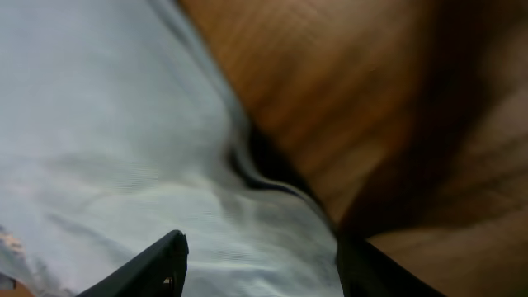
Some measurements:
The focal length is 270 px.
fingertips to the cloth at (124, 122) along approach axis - 46 millimeters
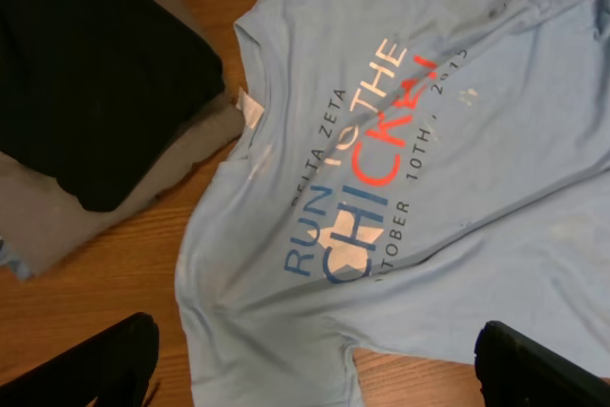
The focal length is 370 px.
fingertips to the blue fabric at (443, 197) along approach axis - 322 millimeters
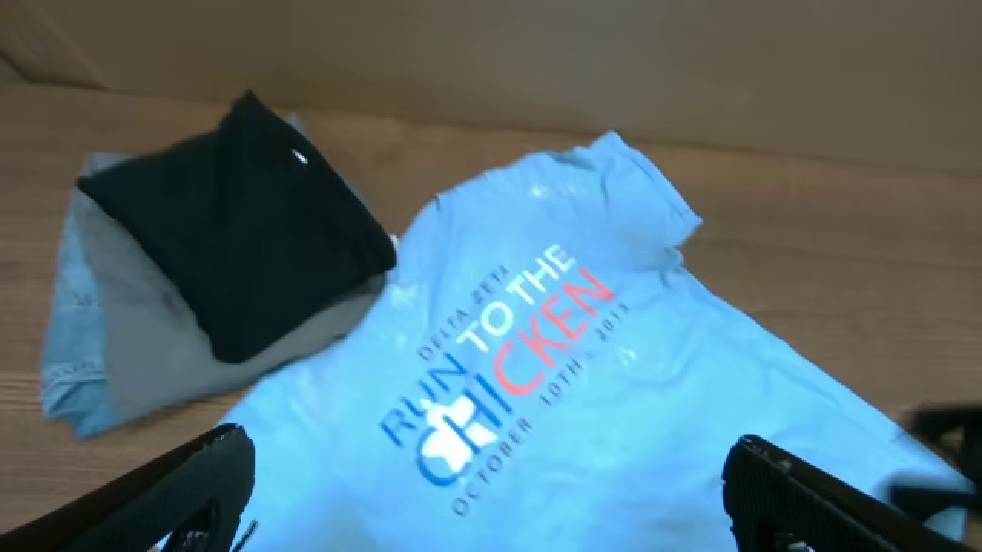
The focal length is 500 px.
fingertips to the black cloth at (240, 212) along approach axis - 364 millimeters
